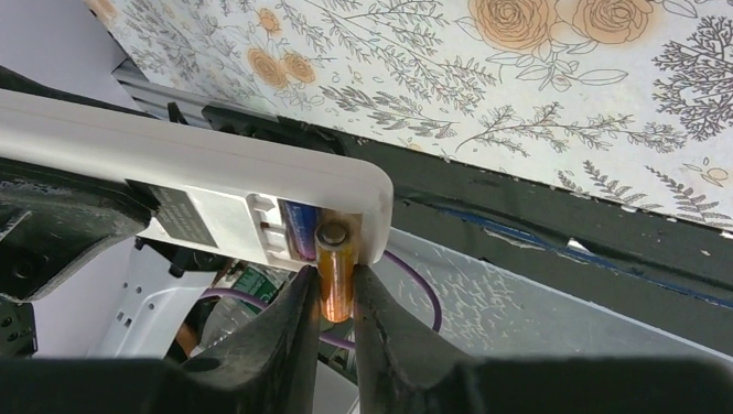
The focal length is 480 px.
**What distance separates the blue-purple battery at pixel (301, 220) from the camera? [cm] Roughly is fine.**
From where the picture was taken, the blue-purple battery at pixel (301, 220) is about 12 centimetres away.

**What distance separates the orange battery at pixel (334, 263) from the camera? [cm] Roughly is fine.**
From where the picture was taken, the orange battery at pixel (334, 263) is about 13 centimetres away.

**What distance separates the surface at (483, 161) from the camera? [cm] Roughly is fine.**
From where the picture was taken, the surface at (483, 161) is about 31 centimetres away.

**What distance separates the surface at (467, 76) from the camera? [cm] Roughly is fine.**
From where the picture was taken, the surface at (467, 76) is about 26 centimetres away.

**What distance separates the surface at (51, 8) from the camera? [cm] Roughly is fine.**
From where the picture was taken, the surface at (51, 8) is about 54 centimetres away.

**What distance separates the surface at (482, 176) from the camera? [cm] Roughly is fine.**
From where the picture was taken, the surface at (482, 176) is about 32 centimetres away.

